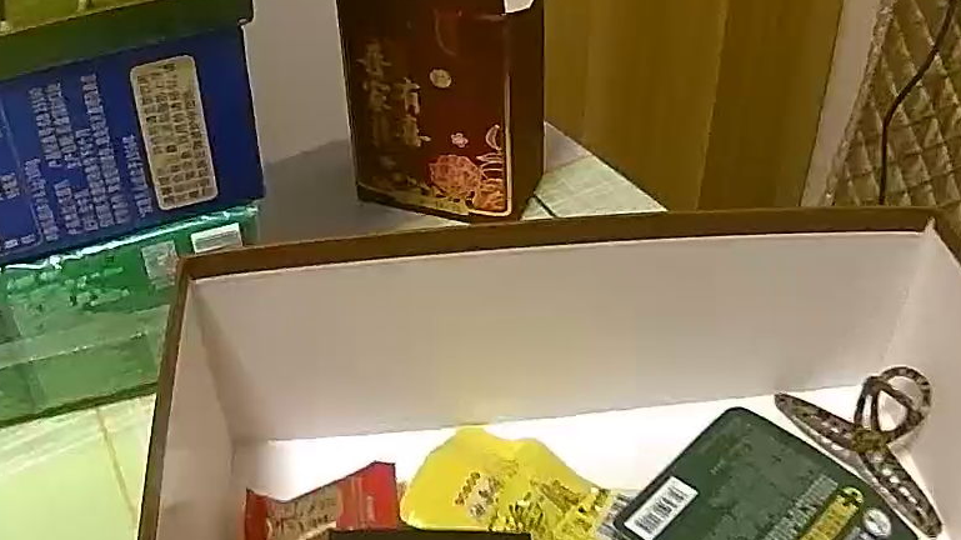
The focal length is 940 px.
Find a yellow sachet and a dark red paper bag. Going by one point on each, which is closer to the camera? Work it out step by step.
Yellow sachet: pixel (500, 498), depth ≈ 40.4 cm
Dark red paper bag: pixel (444, 91), depth ≈ 49.8 cm
Depths: 40.4 < 49.8
Answer: yellow sachet
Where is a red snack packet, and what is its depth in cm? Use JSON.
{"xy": [313, 529], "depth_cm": 38.4}
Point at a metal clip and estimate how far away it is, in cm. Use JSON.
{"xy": [875, 429], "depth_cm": 40.6}
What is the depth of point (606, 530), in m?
0.40
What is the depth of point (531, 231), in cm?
37.5
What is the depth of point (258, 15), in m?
0.62
